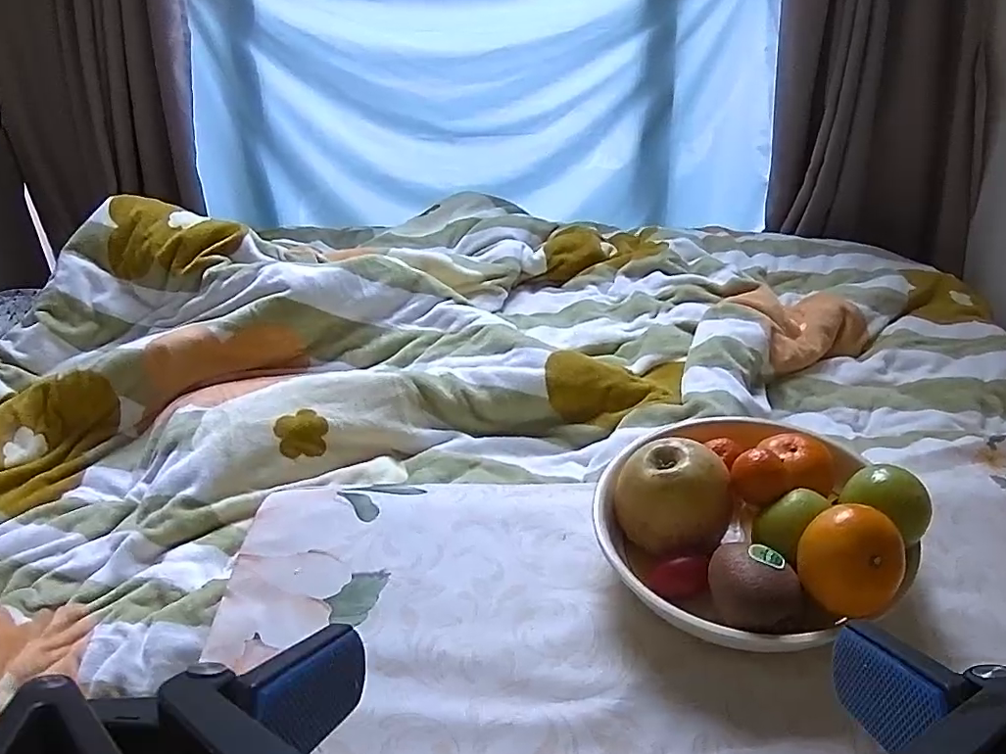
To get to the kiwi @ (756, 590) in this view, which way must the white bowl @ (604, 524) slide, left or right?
right
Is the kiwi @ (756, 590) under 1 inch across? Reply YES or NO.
NO
